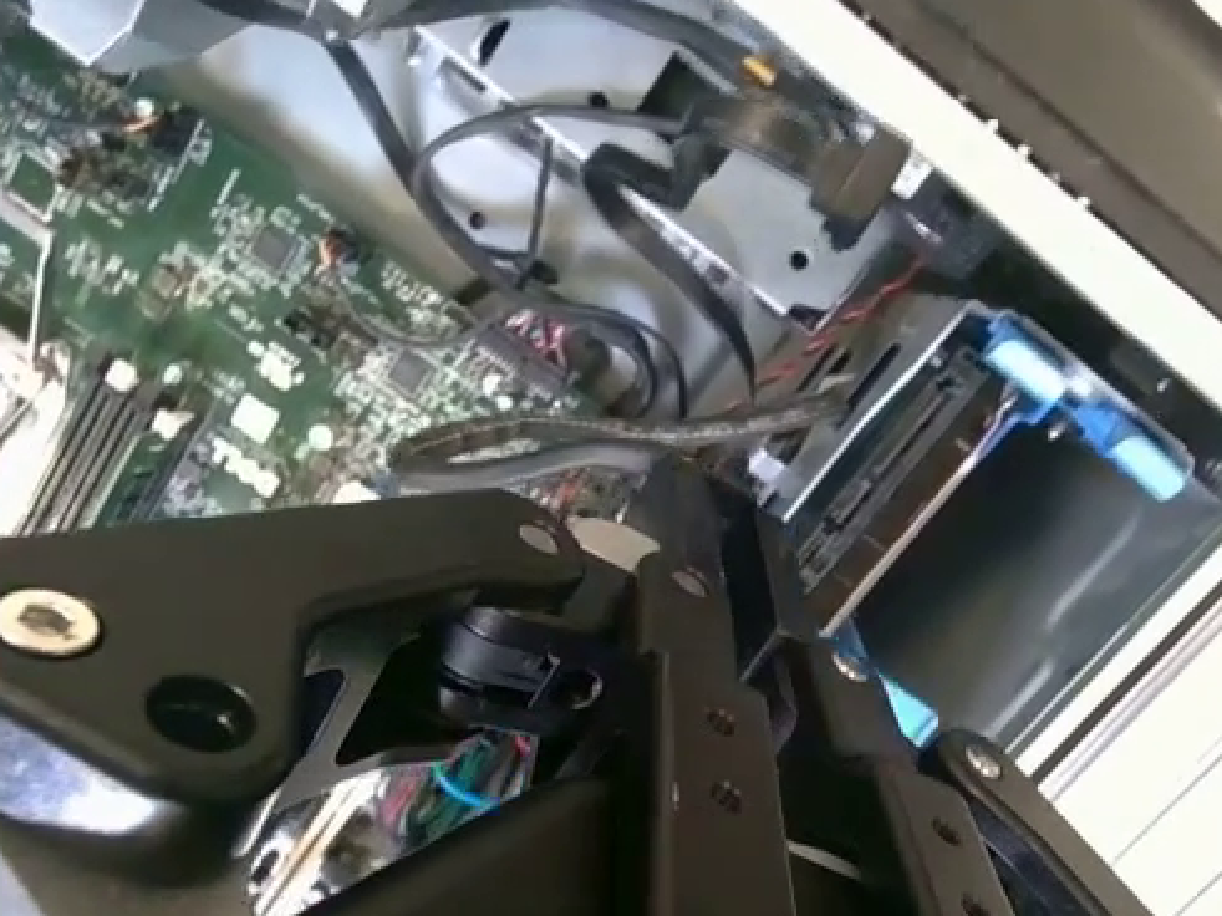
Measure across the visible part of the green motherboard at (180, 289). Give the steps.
True size ≈ 12.4 cm
Edge pixels: (63, 443), (279, 160)
Apparent size = √((279 - 63)² + (443 - 160)²) = 356 px
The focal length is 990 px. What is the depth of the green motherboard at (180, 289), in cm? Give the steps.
Distance = focal length · true size / apparent size = 990 · 12.4 / 356 = 34.5 cm
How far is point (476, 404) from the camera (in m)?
0.337
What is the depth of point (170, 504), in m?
0.353
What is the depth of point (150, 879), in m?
0.067
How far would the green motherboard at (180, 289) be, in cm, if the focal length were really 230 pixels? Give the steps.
Distance = focal length · true size / apparent size = 230 · 12.4 / 356 = 8.0 cm
